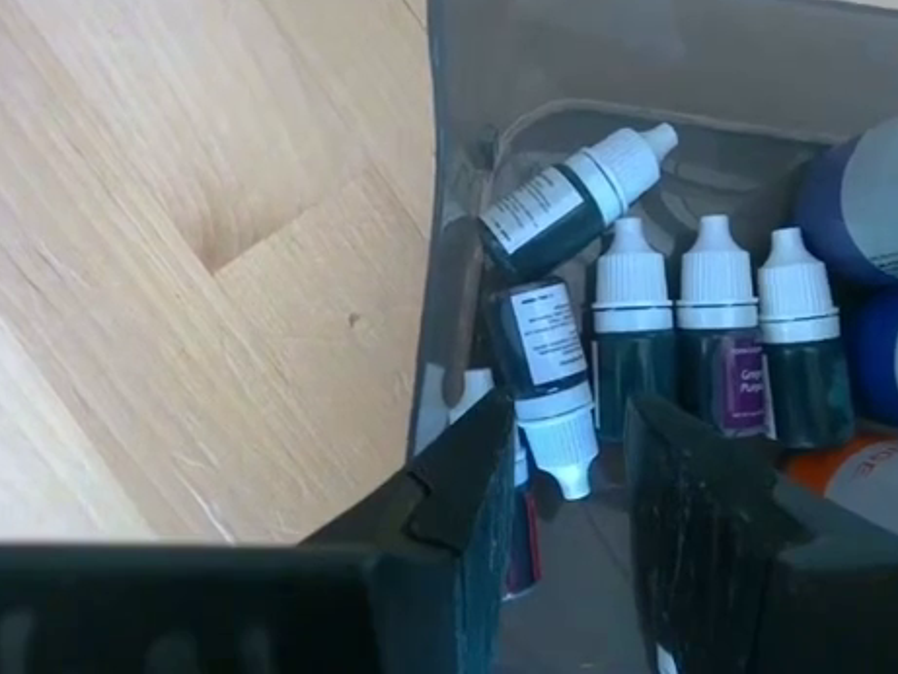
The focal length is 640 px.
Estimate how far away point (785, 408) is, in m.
0.136
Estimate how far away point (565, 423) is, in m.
0.137
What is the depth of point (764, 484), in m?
0.070
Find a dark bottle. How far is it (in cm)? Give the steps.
Pixel: (807, 359)
Endpoints: (794, 228), (814, 449)
Span in the image = sqrt((814 - 794)**2 + (449 - 228)**2) = 222 px
True span ~ 4.8 cm
Depth = focal length * true span / span in the image = 640 * 4.8 / 222 = 13.8 cm
